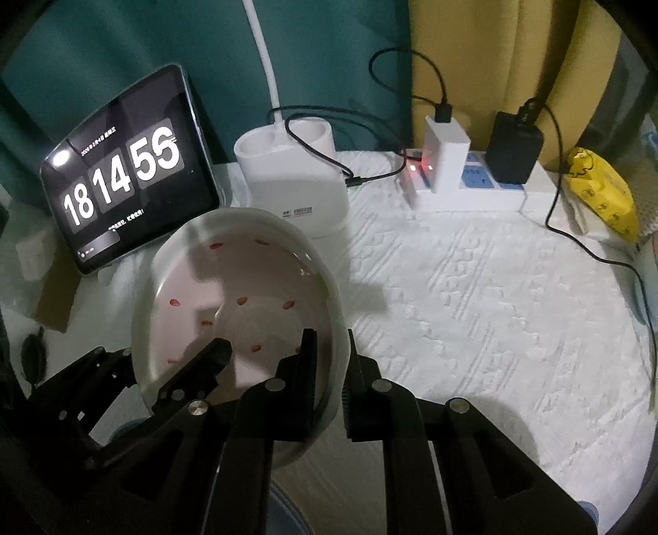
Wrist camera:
Depth to the tablet clock at pixel 123,173, please.
1: 5 inches
2: 8 inches
3: 12 inches
4: 20 inches
2
Depth to the white textured cloth at pixel 494,296, please.
1: 12 inches
2: 7 inches
2
Depth to the spot at pixel 281,291, please.
1: 4 inches
2: 5 inches
2
Depth to the spot at pixel 516,329, please.
1: 11 inches
2: 6 inches
2
Depth to the spot at pixel 325,434, please. Answer in inches. No need to be exact.
6 inches
